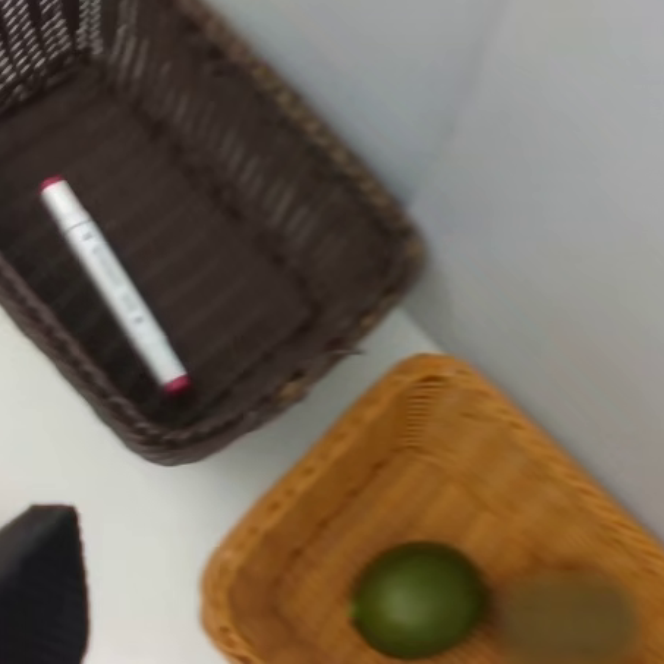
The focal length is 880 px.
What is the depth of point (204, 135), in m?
0.56
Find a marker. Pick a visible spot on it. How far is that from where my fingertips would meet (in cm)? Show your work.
Where the fingertips would meet: pixel (394, 547), depth: about 12.0 cm
Marker: pixel (82, 232), depth: about 51.8 cm
Ahead = object depth - fingertip depth = 51.8 - 12.0 = 39.8 cm
Right of the fingertips: about -16.6 cm
Down from the fingertips: about -8.2 cm
Total distance = sqrt(ahead^2 + right^2 + down^2) = sqrt(39.8^2 + (-16.6)^2 + (-8.2)^2) = 43.9 cm
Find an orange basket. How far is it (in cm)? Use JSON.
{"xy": [434, 458], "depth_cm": 55.1}
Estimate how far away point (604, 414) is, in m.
0.48
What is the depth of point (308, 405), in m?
0.54
